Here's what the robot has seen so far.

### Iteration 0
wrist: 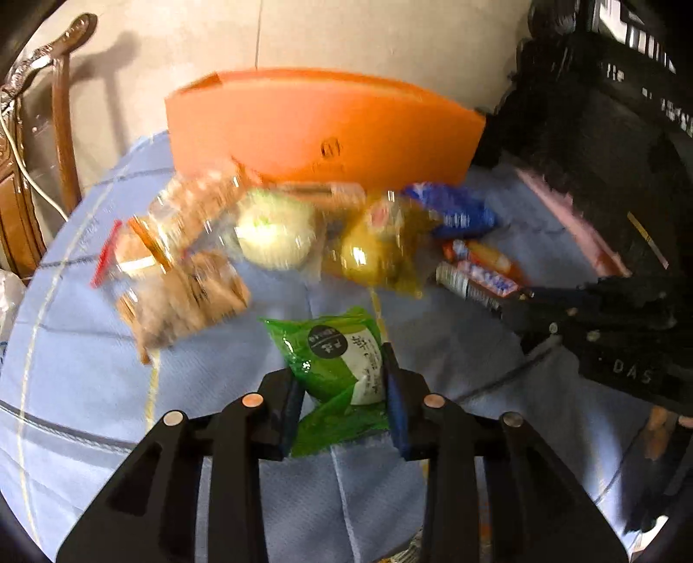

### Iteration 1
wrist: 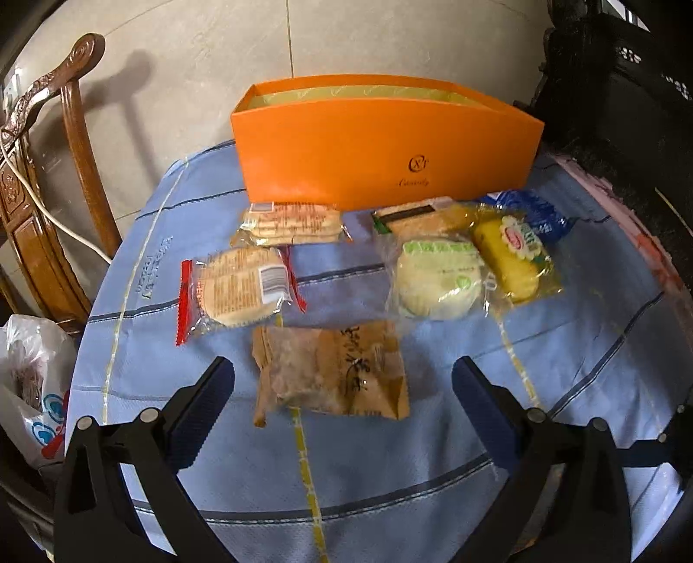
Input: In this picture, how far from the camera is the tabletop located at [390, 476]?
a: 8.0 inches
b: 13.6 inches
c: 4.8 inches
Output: c
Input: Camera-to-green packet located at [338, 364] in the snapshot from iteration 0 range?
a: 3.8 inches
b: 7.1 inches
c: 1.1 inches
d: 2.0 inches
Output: a
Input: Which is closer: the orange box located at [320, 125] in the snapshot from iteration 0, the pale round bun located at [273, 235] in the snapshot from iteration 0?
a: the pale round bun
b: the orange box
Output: a
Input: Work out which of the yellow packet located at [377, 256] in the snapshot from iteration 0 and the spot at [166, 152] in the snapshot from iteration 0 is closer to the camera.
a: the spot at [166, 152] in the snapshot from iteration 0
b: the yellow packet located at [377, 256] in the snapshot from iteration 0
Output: b
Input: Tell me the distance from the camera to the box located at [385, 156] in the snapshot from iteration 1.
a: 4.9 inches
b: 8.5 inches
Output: b
